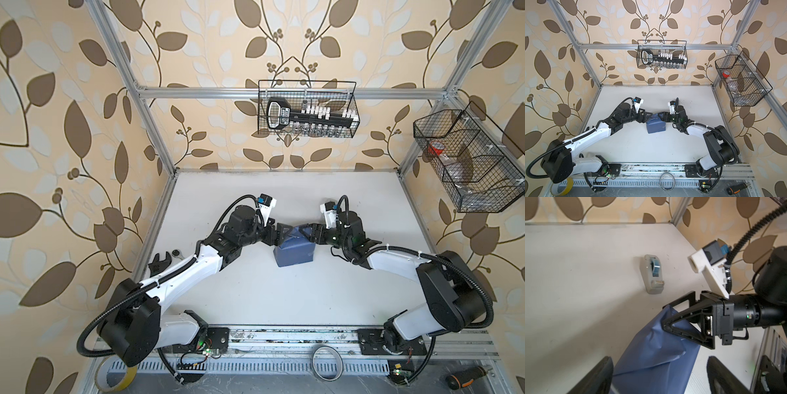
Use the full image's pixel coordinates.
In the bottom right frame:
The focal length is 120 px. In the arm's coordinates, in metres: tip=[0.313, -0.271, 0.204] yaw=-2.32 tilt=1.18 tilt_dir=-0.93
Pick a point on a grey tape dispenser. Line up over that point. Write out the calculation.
Grey tape dispenser: pixel (653, 275)
Where the gripper would land: (641, 372)
Error right in the image: about 0.037 m
Error up in the image: about 0.254 m
Image right, in the arm's axes = (cos(yaw), sin(yaw)) = (cos(-2.32), sin(-2.32)) = (-0.681, -0.732)
Image up, in the arm's axes = (-sin(yaw), cos(yaw)) = (0.732, -0.681)
Move = error right * image right + error up * image up = 0.037 * (-0.681, -0.732) + 0.254 * (0.732, -0.681) = (0.161, -0.200) m
Target = tip + move = (0.313, -0.271) + (0.161, -0.200) = (0.474, -0.471) m
Length of the move = sqrt(0.161^2 + (-0.200)^2) = 0.257 m
Already lined up (within 0.02 m)? 0.257 >= 0.02, so no
